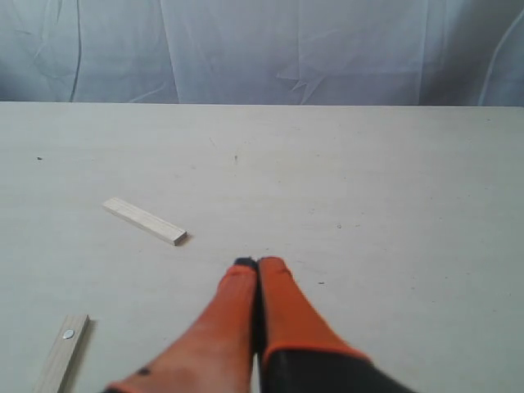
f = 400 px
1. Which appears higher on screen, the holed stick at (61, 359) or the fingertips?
In the photo, the fingertips appear higher than the holed stick at (61, 359).
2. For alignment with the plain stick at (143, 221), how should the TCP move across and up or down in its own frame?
Shift 11.6 cm to the left and 11.2 cm down.
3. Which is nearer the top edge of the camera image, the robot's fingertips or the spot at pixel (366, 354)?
The robot's fingertips are closer to the top edge than the spot at pixel (366, 354).
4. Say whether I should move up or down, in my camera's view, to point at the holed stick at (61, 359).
Go down.
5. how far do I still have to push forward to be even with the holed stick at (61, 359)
About 13.3 cm.
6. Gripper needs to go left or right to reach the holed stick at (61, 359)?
Left!
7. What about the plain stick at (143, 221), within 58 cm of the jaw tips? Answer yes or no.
yes
